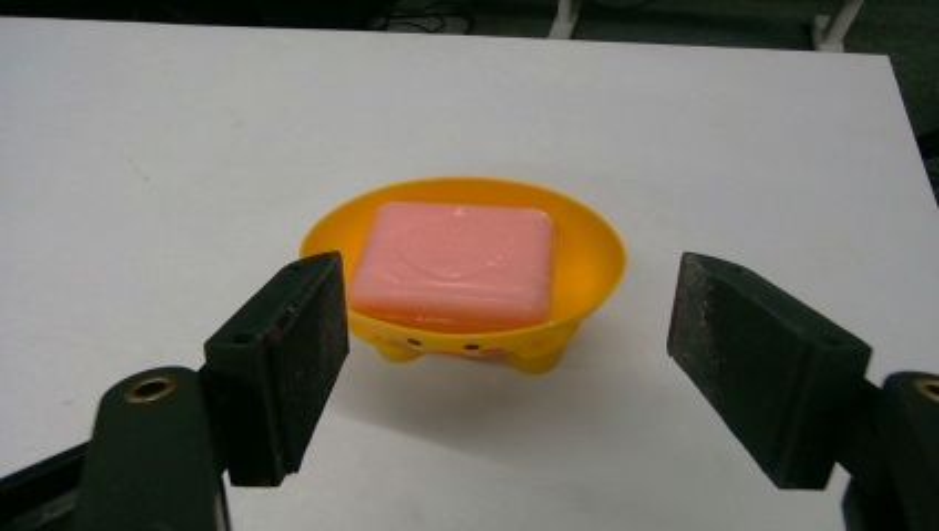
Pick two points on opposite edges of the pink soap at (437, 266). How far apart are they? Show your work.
Actual size: about 7.4 cm
Endpoints: (358, 263), (551, 272)
Size in pixels = sqrt((551 - 358)^2 + (272 - 263)^2) = 193 px
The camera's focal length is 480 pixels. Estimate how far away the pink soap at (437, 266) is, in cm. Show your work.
Depth = focal length * actual size / size in pixels = 480 * 7.4 / 193 = 18.4 cm
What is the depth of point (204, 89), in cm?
37.1
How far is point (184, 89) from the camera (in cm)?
37.6
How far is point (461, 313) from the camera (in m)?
0.176
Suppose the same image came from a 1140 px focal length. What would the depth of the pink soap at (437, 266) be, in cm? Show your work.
Depth = focal length * actual size / size in pixels = 1140 * 7.4 / 193 = 43.7 cm
